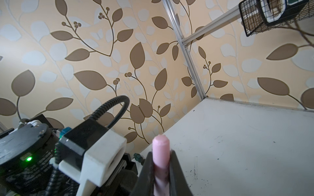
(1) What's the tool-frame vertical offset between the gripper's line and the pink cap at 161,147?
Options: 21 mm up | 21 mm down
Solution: 21 mm up
